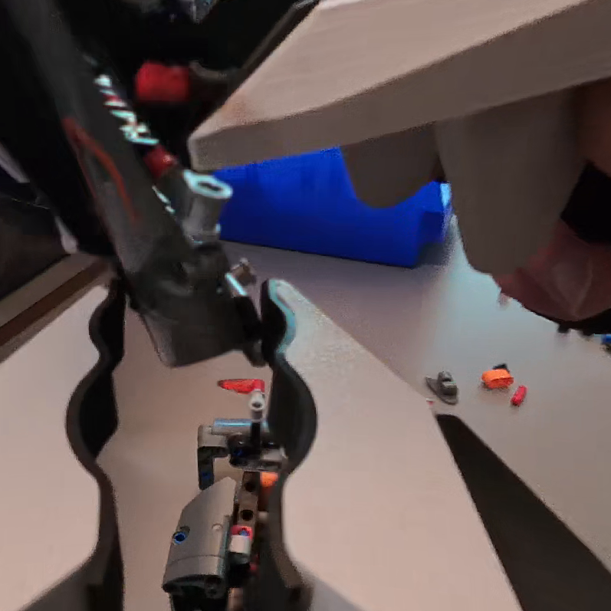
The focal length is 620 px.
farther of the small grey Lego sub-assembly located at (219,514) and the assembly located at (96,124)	small grey Lego sub-assembly
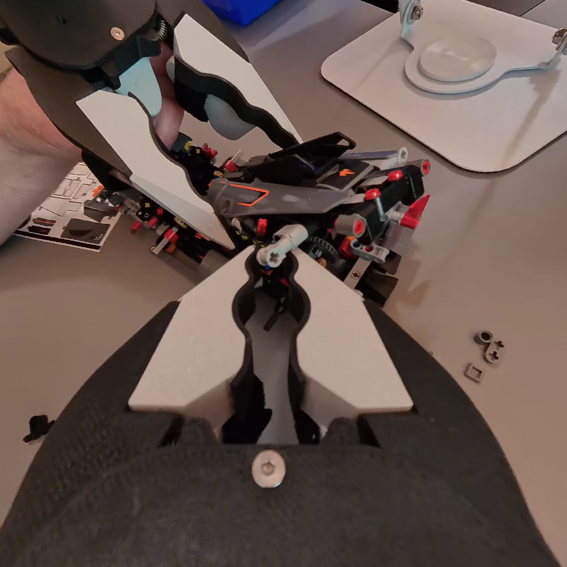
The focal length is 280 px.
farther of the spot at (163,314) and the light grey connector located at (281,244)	light grey connector located at (281,244)
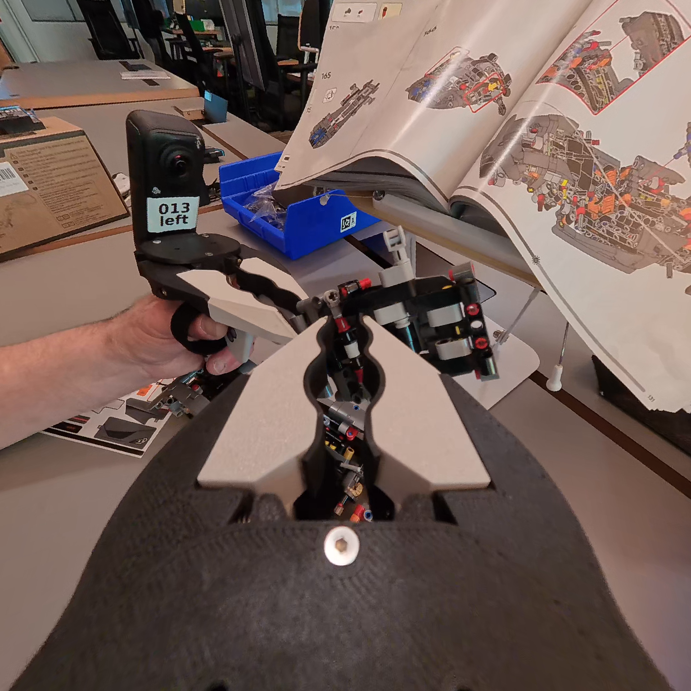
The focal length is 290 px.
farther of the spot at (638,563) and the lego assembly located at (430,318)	spot at (638,563)
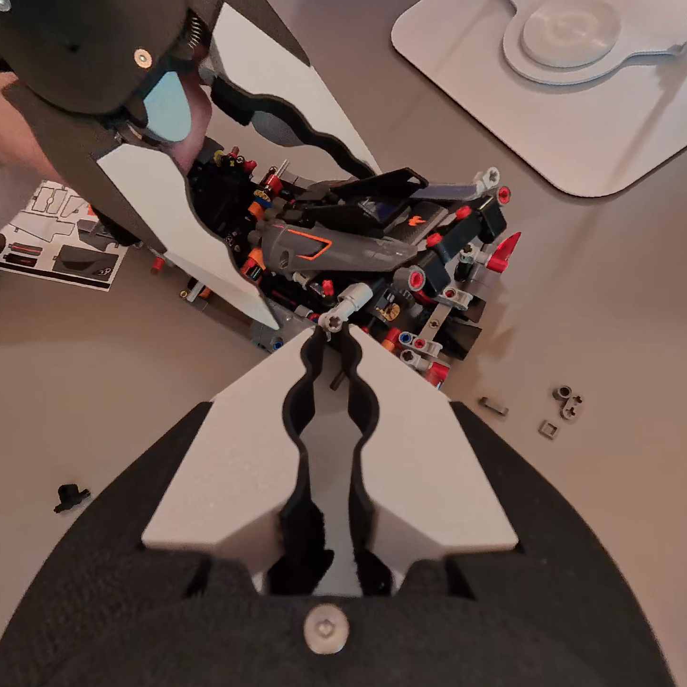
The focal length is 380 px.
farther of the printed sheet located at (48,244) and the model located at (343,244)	printed sheet
